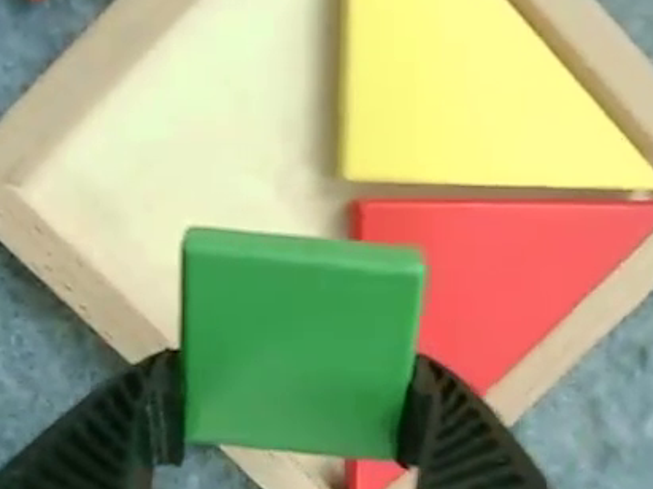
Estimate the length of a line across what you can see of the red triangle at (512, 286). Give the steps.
Real size ≈ 3.6 cm
Edges: (512, 200), (512, 367)
Apparent size = 367 - 200 = 167 px
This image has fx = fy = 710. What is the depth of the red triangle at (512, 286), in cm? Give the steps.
Depth = focal length · real size / apparent size = 710 · 3.6 / 167 = 15.3 cm
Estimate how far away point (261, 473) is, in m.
0.153
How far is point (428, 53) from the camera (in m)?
0.146
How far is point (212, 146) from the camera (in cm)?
15.2
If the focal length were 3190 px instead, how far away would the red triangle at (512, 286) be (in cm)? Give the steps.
Depth = focal length · real size / apparent size = 3190 · 3.6 / 167 = 68.8 cm
